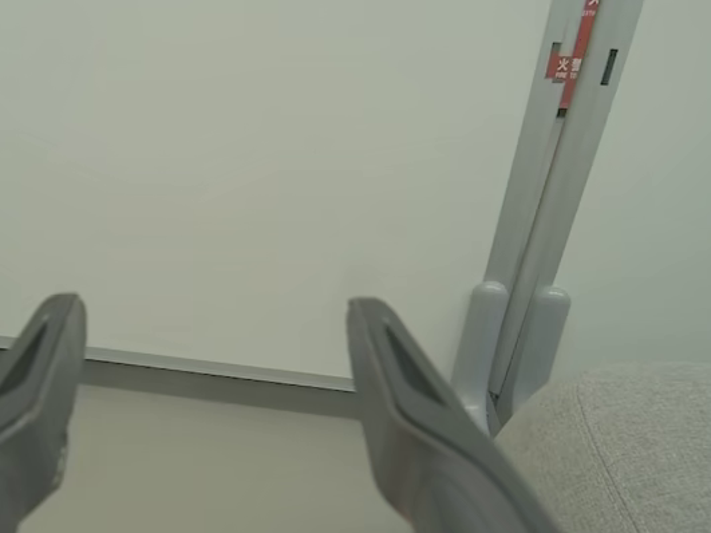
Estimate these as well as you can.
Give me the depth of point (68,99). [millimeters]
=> roughly 685 millimeters
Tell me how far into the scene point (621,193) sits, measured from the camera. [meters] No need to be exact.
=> roughly 0.77 meters
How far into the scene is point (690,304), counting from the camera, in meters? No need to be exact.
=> roughly 0.83 meters
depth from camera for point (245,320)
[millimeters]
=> roughly 820 millimeters
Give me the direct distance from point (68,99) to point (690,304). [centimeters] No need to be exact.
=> roughly 73 centimeters
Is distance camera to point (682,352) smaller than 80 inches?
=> yes
